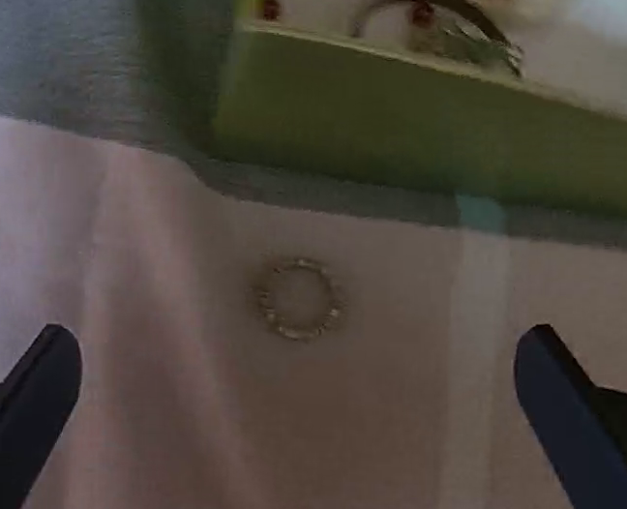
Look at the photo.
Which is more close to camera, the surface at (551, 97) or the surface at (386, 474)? surface at (551, 97)
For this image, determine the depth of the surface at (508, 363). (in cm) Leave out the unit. 17.2
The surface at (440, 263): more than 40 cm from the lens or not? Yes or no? No
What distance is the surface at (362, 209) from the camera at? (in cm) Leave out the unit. 16.7
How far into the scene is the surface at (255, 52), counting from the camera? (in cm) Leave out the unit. 9.8
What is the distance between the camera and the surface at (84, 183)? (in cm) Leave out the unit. 14.9
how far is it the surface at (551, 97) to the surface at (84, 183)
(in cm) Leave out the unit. 11.6
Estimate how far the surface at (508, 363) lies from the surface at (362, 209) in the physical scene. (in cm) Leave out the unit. 6.5
